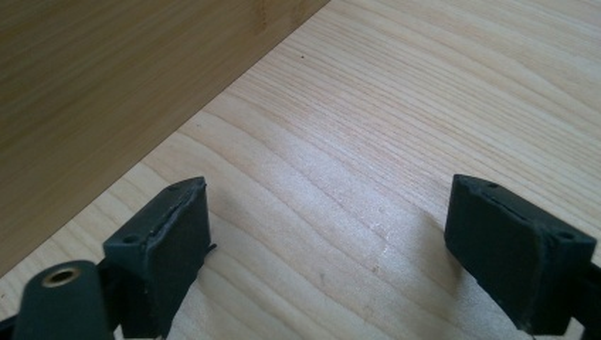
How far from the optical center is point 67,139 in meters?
0.09

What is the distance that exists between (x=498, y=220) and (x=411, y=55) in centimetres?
10.1

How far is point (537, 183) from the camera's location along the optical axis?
0.11 meters

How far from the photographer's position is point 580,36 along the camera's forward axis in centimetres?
14.9

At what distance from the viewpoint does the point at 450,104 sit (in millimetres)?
129

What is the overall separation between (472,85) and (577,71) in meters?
0.05

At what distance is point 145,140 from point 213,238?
45 mm

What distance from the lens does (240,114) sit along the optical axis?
0.414 ft

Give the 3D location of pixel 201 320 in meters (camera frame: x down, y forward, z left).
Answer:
(0.044, 0.089, 0.028)

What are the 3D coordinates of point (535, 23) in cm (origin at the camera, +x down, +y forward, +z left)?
(-7.4, 15.4, -11.9)

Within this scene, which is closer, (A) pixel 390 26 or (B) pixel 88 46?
(B) pixel 88 46

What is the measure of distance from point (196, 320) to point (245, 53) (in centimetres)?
10.3

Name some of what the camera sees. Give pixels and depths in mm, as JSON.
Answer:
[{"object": "box wall", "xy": [107, 85], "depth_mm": 90}]

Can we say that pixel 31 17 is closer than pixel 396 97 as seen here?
Yes

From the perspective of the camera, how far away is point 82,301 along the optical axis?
48mm

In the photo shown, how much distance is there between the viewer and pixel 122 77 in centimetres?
9.2

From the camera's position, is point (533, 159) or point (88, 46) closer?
point (88, 46)

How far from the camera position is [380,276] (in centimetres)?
9.5
